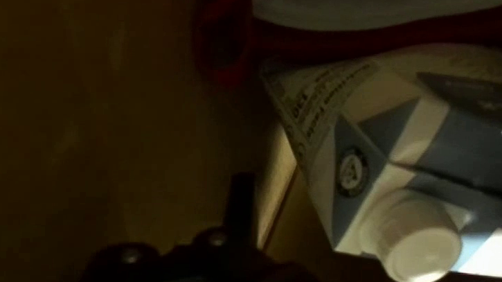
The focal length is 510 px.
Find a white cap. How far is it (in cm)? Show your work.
Position in the image: (409, 234)
Endpoints: (378, 201), (447, 272)
Size in pixels = sqrt((447 - 378)**2 + (272 - 201)**2) = 99 px
Actual size ~ 3.0 cm
Depth = focal length * actual size / size in pixels = 510 * 3.0 / 99 = 15.5 cm
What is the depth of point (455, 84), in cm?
16.6
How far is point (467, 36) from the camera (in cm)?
21.2
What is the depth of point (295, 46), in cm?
22.1
